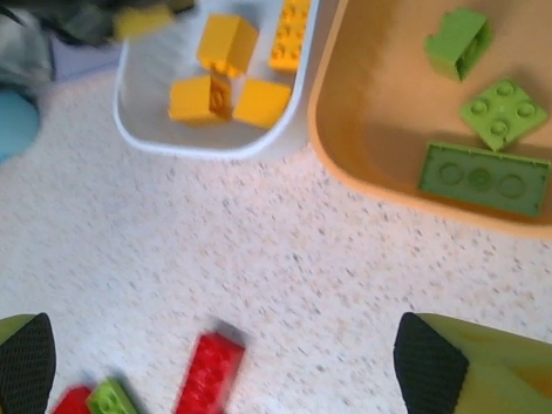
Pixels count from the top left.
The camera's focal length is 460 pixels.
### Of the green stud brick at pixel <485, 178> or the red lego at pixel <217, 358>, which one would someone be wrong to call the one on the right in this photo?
The red lego.

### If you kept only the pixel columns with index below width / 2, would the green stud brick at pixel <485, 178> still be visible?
No.

